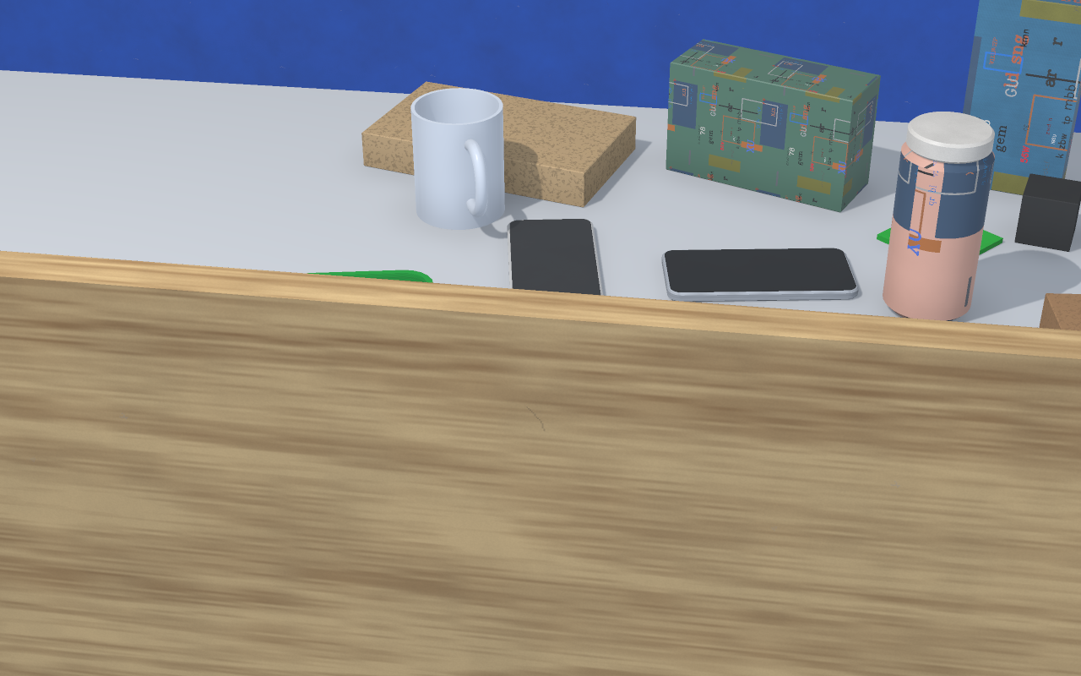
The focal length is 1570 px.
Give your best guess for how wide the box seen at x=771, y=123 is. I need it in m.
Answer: 0.12 meters.
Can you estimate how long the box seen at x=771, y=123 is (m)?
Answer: 0.18 meters.
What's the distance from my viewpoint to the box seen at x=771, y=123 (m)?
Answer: 1.33 meters.
